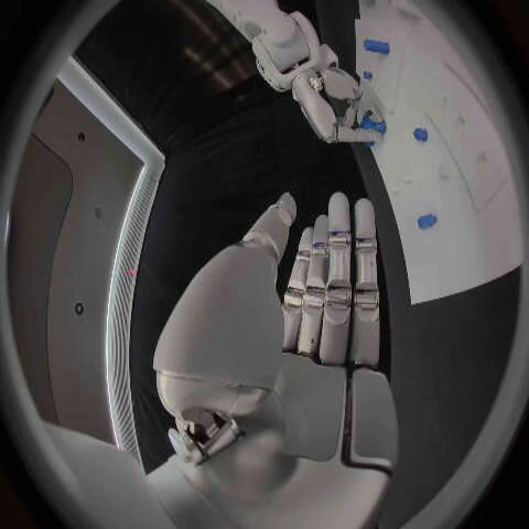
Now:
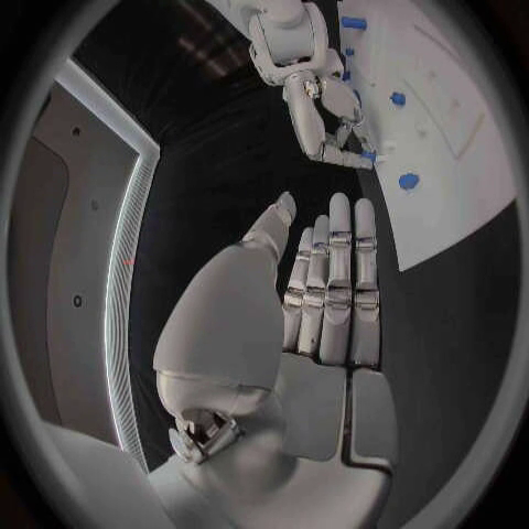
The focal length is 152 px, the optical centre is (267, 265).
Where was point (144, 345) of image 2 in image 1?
[146, 357]
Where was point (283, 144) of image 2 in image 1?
[290, 160]
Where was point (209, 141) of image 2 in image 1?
[215, 154]
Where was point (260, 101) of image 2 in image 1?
[266, 115]
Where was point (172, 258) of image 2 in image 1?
[176, 271]
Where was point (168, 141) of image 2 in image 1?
[173, 152]
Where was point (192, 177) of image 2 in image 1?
[197, 190]
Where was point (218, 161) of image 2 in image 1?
[224, 175]
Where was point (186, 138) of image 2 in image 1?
[191, 149]
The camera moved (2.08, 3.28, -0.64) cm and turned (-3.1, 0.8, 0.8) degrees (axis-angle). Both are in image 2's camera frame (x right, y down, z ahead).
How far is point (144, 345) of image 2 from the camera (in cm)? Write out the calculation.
Match in image 1: (146, 357)
Lens distortion: too large to triangulate
Estimated depth ≈ 90.2 cm
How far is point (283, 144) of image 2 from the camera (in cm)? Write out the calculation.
Match in image 1: (290, 160)
Lens distortion: too large to triangulate
Estimated depth ≈ 80.5 cm
